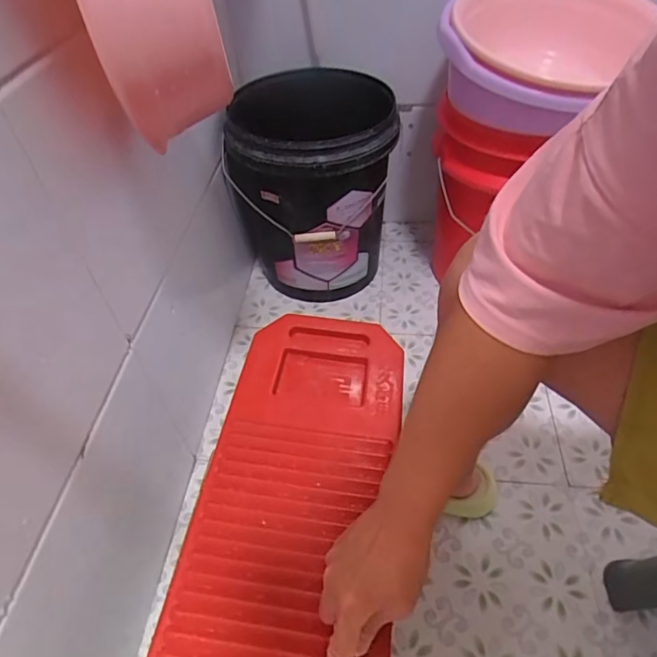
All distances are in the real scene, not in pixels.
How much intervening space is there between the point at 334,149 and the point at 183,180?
11.17 inches

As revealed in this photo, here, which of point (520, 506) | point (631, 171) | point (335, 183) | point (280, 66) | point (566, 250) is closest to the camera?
point (631, 171)

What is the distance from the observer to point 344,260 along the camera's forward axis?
0.998 metres

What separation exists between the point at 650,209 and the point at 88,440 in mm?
534

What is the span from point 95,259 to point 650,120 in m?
0.497

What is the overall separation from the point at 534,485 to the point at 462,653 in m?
0.272

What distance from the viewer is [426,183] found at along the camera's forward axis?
1218mm

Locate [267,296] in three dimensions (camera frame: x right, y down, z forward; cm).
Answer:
(-14.1, -7.3, 112.0)

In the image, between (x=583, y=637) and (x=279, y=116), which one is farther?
(x=279, y=116)

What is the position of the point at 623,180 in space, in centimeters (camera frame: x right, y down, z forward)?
(14.0, -7.0, 23.1)

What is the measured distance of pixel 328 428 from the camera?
547mm

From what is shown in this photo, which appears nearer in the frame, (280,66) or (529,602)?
(529,602)

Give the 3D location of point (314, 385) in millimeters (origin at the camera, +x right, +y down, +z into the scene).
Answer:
(-18, 71, 601)

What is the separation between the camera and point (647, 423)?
1.242 feet

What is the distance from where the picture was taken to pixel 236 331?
3.325ft

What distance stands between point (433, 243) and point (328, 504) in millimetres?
867

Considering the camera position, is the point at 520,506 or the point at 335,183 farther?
the point at 335,183

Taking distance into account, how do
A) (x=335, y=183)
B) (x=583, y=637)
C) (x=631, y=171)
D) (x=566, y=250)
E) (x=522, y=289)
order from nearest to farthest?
(x=631, y=171) < (x=566, y=250) < (x=522, y=289) < (x=583, y=637) < (x=335, y=183)

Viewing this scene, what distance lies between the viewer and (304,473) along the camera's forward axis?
50.5 centimetres

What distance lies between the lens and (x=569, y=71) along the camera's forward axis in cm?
81.0

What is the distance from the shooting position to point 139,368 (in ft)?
2.136

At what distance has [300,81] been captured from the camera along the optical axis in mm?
989

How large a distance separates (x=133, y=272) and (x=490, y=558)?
0.626 m
